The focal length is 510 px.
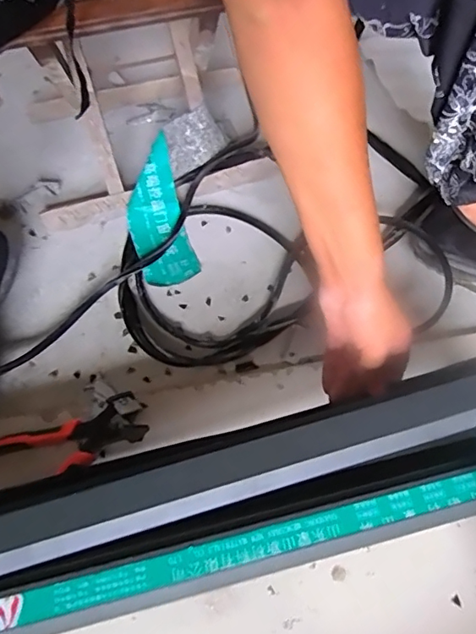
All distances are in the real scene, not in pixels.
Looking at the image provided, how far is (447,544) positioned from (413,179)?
44.8 cm

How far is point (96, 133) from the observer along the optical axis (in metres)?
0.62

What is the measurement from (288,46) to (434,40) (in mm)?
163

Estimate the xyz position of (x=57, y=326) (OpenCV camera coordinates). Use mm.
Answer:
(-195, 8, 582)

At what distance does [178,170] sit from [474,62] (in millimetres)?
375

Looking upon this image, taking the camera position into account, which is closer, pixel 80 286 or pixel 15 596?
pixel 15 596

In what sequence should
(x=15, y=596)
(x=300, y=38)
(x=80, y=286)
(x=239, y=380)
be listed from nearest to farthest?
(x=300, y=38) → (x=15, y=596) → (x=239, y=380) → (x=80, y=286)

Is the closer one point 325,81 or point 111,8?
point 325,81

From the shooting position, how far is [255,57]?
330mm

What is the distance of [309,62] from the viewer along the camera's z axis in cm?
31.8

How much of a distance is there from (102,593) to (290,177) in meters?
0.34

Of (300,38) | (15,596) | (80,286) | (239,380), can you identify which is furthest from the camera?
(80,286)

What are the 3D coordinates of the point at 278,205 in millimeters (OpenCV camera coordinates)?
(54, -147, 661)

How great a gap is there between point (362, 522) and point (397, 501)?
34mm

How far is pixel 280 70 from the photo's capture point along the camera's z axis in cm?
32.7

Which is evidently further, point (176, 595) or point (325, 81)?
point (176, 595)

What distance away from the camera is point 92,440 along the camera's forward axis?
0.51 metres

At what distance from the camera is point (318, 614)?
0.45 metres

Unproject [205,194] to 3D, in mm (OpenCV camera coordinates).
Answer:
(-41, -163, 668)

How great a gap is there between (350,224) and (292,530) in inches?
9.52

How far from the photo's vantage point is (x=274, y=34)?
311 mm

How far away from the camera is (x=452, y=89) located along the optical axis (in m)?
0.40

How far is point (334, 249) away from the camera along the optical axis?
15.87 inches
